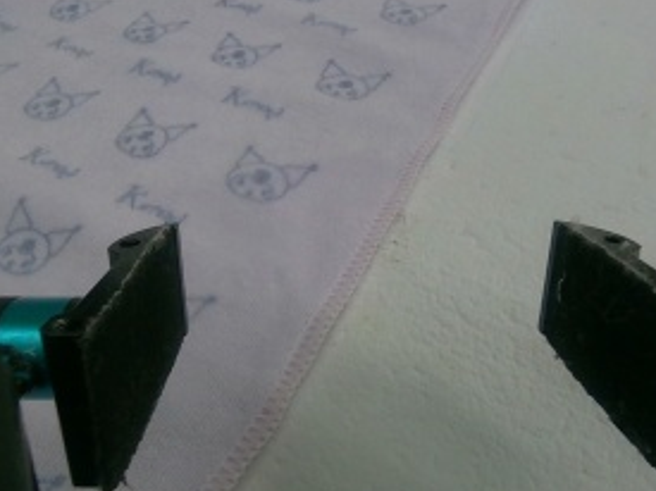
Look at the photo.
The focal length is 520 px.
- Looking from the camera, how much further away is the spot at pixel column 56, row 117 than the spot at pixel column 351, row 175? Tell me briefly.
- Approximately 0.029 m.
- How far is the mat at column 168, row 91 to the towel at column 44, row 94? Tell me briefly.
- Somewhere around 0.057 m.
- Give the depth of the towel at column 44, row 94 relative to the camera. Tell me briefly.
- About 0.221 m from the camera.
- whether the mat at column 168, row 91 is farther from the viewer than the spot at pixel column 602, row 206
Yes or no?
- Yes.
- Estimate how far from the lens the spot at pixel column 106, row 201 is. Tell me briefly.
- The depth is 0.180 m.
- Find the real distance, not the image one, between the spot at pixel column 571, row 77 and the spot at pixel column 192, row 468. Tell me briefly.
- Approximately 0.194 m.
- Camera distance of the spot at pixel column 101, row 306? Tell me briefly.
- Roughly 0.073 m from the viewpoint.
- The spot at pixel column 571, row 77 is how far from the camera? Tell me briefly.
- 0.206 m, roughly.
